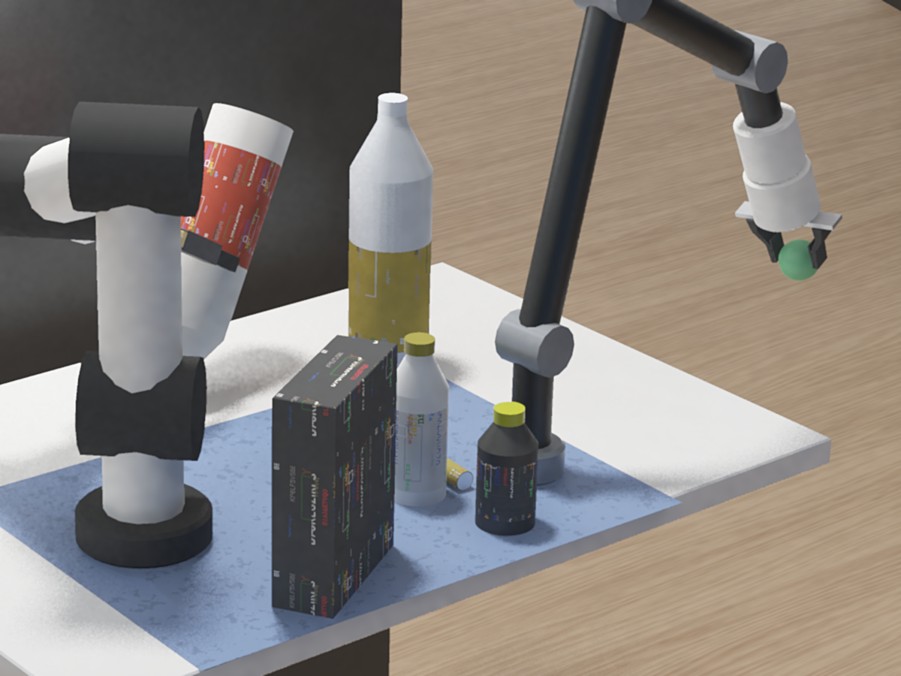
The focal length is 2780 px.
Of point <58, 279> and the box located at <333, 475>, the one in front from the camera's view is the box located at <333, 475>.
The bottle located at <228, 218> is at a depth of 2.87 m.
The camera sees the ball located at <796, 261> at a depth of 3.00 m.
